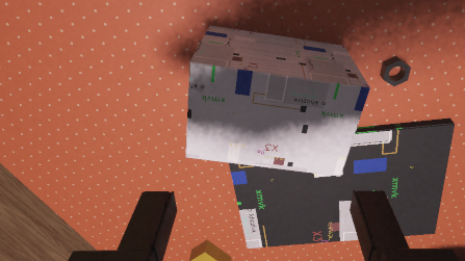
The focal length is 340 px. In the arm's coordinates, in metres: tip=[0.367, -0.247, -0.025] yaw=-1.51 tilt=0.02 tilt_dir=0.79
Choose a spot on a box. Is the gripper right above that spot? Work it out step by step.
Box: at (273, 102)
Where the gripper would land: (264, 116)
Offset right in the image ≈ 0.006 m
Offset up in the image ≈ 0.010 m
Image right, in the arm's axes = (cos(yaw), sin(yaw)) = (cos(-1.51), sin(-1.51)) = (0.061, -0.998)
Image up, in the arm's axes = (-sin(yaw), cos(yaw)) = (0.998, 0.061)
Move = offset right · image right + offset up · image up = 0.006 · (0.061, -0.998) + 0.010 · (0.998, 0.061) = (0.010, -0.005) m
Goal = tip + move = (0.367, -0.247) + (0.010, -0.005) = (0.377, -0.252) m
Length of the move = √(0.010² + (-0.005)²) = 0.011 m
Lined up (within 0.02 m)? 0.011 < 0.02, so yes
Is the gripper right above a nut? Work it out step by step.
Nut: at (399, 75)
Where the gripper would land: (264, 116)
Offset right in the image ≈ 0.107 m
Offset up in the image ≈ -0.004 m
Image right, in the arm's axes = (cos(yaw), sin(yaw)) = (cos(-1.51), sin(-1.51)) = (0.061, -0.998)
Image up, in the arm's axes = (-sin(yaw), cos(yaw)) = (0.998, 0.061)
Move = offset right · image right + offset up · image up = 0.107 · (0.061, -0.998) + (-0.004) · (0.998, 0.061) = (0.003, -0.107) m
Goal = tip + move = (0.367, -0.247) + (0.003, -0.107) = (0.370, -0.354) m
Length of the move = √(0.003² + (-0.107)²) = 0.107 m
Lined up (within 0.02 m)? 0.107 ≥ 0.02, so no
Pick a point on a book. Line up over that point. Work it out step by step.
Book: at (327, 199)
Where the gripper would land: (264, 116)
Offset right in the image ≈ 0.060 m
Offset up in the image ≈ -0.132 m
Image right, in the arm's axes = (cos(yaw), sin(yaw)) = (cos(-1.51), sin(-1.51)) = (0.061, -0.998)
Image up, in the arm's axes = (-sin(yaw), cos(yaw)) = (0.998, 0.061)
Move = offset right · image right + offset up · image up = 0.060 · (0.061, -0.998) + (-0.132) · (0.998, 0.061) = (-0.128, -0.068) m
Goal = tip + move = (0.367, -0.247) + (-0.128, -0.068) = (0.239, -0.315) m
Length of the move = √((-0.128)² + (-0.068)²) = 0.145 m
Lined up to begin with (within 0.02 m)? 0.145 ≥ 0.02, so no
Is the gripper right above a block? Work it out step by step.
Block: at (210, 259)
Where the gripper would land: (264, 116)
Offset right in the image ≈ -0.059 m
Offset up in the image ≈ -0.212 m
Image right, in the arm's axes = (cos(yaw), sin(yaw)) = (cos(-1.51), sin(-1.51)) = (0.061, -0.998)
Image up, in the arm's axes = (-sin(yaw), cos(yaw)) = (0.998, 0.061)
Move = offset right · image right + offset up · image up = -0.059 · (0.061, -0.998) + (-0.212) · (0.998, 0.061) = (-0.215, 0.046) m
Goal = tip + move = (0.367, -0.247) + (-0.215, 0.046) = (0.152, -0.201) m
Length of the move = √((-0.215)² + 0.046²) = 0.220 m
Lined up (within 0.02 m)? 0.220 ≥ 0.02, so no
